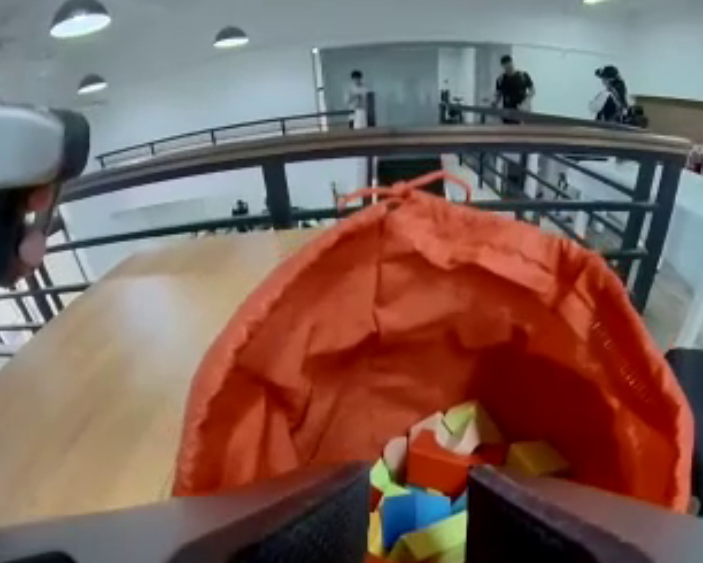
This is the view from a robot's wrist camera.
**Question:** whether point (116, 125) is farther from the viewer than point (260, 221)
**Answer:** yes

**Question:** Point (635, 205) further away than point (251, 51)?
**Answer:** no

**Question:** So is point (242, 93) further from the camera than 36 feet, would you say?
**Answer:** no

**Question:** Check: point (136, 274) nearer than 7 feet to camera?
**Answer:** yes

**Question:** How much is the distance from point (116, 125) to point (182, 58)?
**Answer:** 7.1 feet

